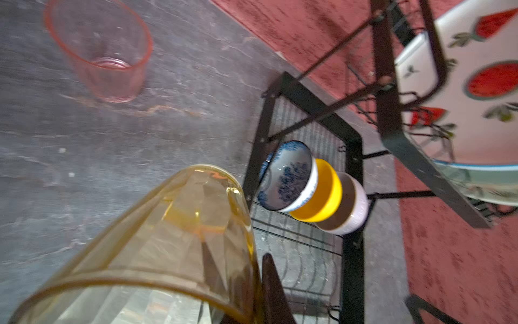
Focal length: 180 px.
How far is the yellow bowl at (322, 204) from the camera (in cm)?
27.8
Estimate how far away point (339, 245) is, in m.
0.438
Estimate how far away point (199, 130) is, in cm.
31.3
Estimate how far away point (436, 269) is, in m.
0.581
